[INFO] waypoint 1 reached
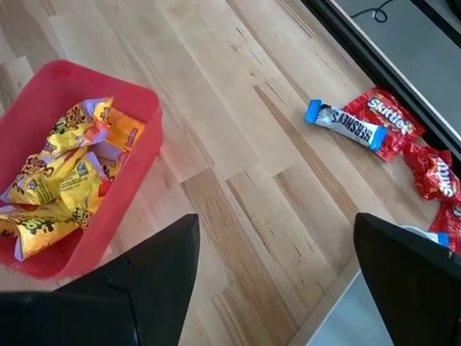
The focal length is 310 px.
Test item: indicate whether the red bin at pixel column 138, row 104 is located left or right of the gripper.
left
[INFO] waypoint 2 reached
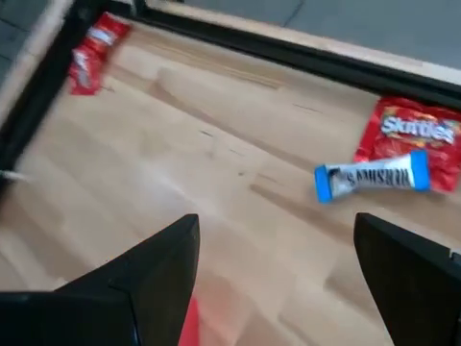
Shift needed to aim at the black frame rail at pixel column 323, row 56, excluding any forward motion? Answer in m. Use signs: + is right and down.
(0.062, -0.056)
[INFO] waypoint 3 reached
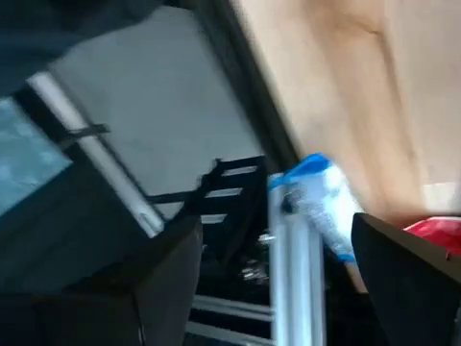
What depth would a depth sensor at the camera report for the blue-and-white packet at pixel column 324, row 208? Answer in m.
0.152
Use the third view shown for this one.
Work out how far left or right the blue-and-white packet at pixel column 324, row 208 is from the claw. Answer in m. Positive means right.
0.025
